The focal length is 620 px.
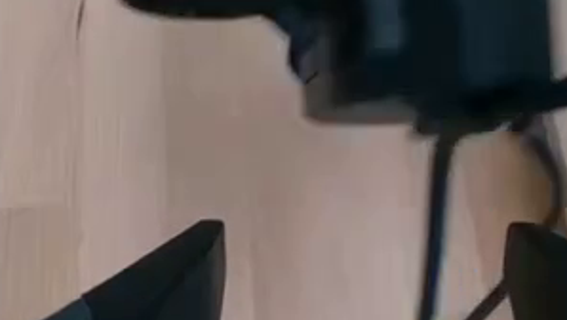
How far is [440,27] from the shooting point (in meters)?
0.12

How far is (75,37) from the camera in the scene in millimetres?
388

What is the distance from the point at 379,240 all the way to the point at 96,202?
0.17 meters

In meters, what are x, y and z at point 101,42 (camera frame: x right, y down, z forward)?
(-0.113, -0.073, 0.389)

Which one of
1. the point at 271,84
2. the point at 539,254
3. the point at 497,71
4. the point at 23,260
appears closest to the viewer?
the point at 539,254

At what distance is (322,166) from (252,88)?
2.64 inches

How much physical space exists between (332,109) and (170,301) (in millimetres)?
83

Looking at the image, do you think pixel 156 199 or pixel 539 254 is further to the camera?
pixel 156 199

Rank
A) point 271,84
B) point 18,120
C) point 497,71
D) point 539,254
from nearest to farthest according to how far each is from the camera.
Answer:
point 539,254, point 497,71, point 18,120, point 271,84

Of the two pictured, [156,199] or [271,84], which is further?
[271,84]

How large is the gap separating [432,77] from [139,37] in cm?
30.1

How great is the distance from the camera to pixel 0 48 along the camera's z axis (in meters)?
0.38

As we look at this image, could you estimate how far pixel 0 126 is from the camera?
36.2 centimetres

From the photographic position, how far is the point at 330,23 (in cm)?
14.5

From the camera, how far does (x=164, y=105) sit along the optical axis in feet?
1.25

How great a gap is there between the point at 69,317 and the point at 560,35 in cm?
38.8

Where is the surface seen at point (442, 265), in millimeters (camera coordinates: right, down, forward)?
(97, 64, 372)

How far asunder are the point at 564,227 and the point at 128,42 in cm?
29.8

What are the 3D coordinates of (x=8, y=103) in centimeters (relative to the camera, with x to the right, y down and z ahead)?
(-16.1, -3.3, 36.7)

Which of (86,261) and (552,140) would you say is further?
(552,140)

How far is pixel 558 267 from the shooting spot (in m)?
0.09

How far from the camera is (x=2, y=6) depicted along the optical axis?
38.7 centimetres

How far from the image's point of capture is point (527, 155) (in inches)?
16.00
